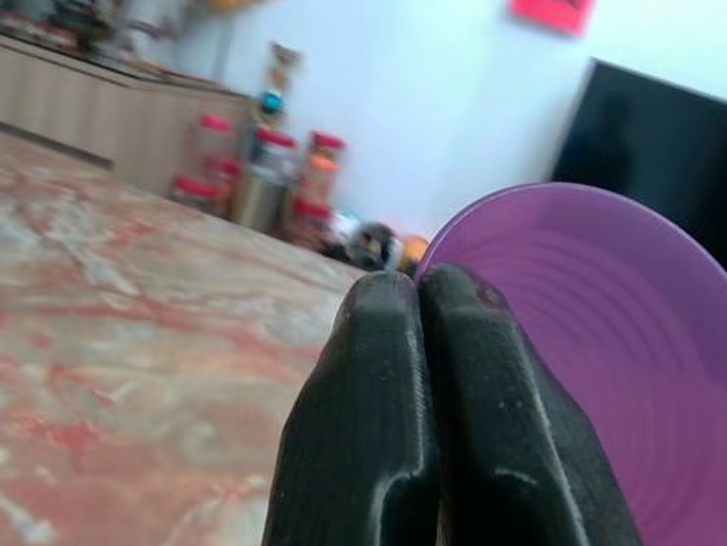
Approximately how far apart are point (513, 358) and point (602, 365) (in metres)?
0.083

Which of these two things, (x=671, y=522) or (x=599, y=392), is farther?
(x=599, y=392)

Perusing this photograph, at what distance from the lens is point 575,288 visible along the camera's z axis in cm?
14.0

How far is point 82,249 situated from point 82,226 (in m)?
0.083

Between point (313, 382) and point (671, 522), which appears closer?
point (313, 382)

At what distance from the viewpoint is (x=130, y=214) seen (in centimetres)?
81.2

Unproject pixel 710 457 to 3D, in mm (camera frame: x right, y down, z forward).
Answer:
(67, 36, 114)

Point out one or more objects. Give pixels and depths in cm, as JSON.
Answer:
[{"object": "purple cup", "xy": [625, 382], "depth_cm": 13.4}]

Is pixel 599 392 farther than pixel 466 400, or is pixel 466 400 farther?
pixel 599 392

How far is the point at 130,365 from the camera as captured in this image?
452 mm

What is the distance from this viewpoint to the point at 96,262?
24.17 inches

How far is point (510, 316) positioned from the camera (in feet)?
0.250

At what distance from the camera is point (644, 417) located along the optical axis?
12.9 cm

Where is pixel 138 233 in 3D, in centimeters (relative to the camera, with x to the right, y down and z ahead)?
(-28.6, -5.1, 74.8)

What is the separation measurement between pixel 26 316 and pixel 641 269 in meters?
0.477

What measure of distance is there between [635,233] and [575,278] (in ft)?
0.056

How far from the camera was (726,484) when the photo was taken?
0.352ft

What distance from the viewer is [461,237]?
131 millimetres
